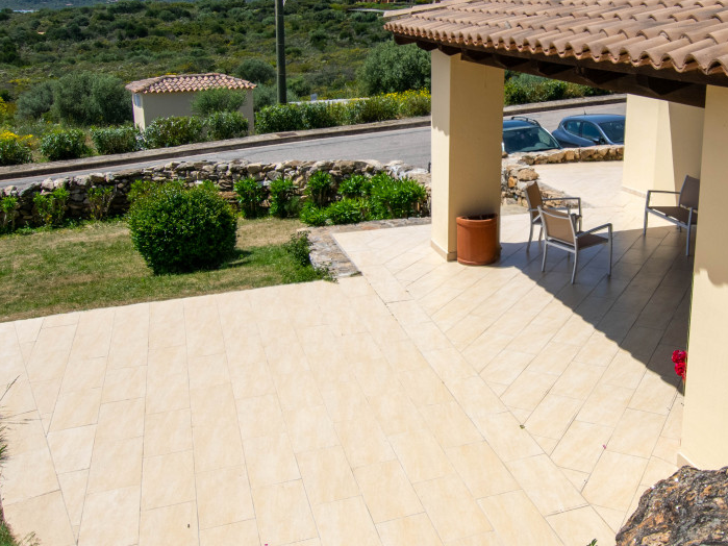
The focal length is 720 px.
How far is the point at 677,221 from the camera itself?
850cm

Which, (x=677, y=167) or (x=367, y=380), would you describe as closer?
(x=367, y=380)

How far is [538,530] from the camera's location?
4493 millimetres

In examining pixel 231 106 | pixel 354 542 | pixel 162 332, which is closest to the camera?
pixel 354 542

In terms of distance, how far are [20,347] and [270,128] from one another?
16.6 meters

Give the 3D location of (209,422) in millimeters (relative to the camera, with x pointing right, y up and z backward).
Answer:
(-1144, -1144, -6176)

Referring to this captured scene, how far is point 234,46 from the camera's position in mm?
53816

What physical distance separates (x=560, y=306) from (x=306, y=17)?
213ft

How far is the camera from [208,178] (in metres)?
14.7

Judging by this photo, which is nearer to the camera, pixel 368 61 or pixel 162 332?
pixel 162 332

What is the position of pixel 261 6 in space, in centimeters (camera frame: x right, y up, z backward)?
(-980, 2658, -7258)

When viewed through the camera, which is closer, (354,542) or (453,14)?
(354,542)

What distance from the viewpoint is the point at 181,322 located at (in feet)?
27.0

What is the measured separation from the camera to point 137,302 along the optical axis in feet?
30.2

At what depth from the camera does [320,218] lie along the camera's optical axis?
1203cm

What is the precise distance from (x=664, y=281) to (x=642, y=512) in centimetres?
502

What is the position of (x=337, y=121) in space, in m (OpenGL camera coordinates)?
(-0.78, 5.16, -24.51)

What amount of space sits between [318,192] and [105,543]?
29.1 ft

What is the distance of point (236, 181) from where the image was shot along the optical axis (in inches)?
539

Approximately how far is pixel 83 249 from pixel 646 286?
28.2 ft

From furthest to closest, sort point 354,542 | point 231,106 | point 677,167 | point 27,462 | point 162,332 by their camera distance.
point 231,106 > point 677,167 > point 162,332 > point 27,462 > point 354,542

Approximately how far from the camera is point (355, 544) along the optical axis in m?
4.64

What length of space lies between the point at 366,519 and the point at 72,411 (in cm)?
296
